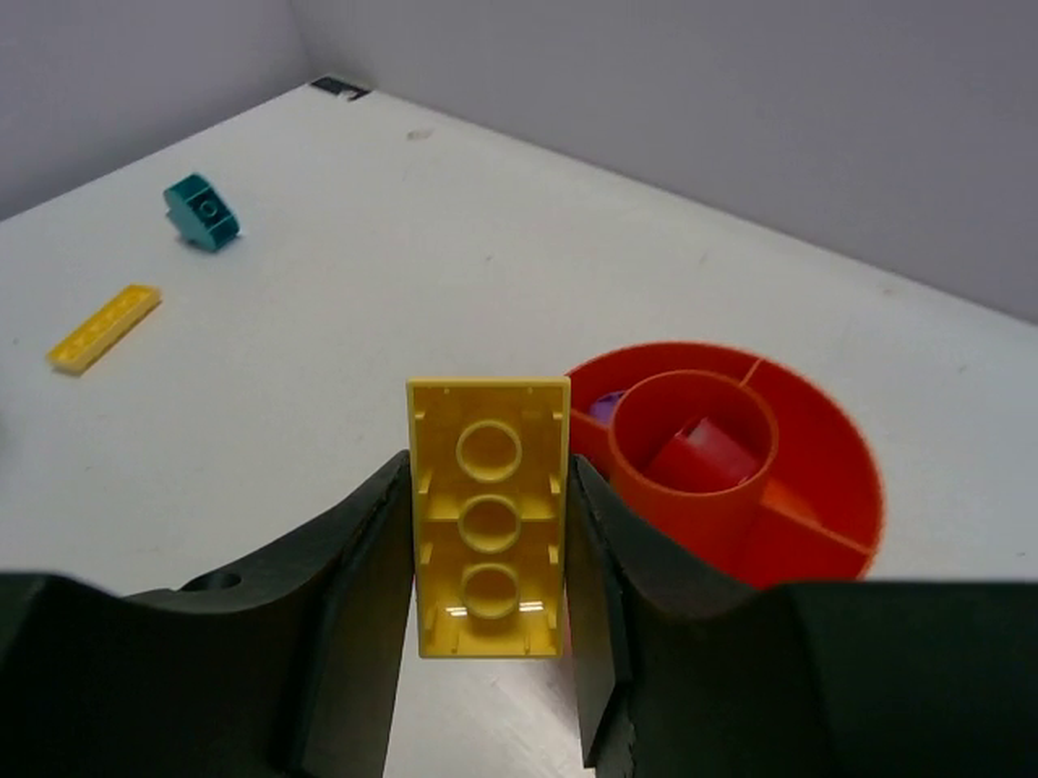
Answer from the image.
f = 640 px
To reach the yellow lego brick at (488, 519), the yellow plate at (102, 326) would have to move horizontally in the image, toward the right.
Moving the red lego at (707, 453) over to the teal lego at (200, 209) requires a horizontal shift in the frame to the left.
To place the yellow plate at (102, 326) at the bowl at (844, 488), the robot would have to move it horizontally to the right in the image.
Vertical direction in the photo, the yellow plate at (102, 326) to the teal lego at (200, 209): up.
Pushing the yellow plate at (102, 326) to the yellow lego brick at (488, 519) moves it, in depth from the camera, closer
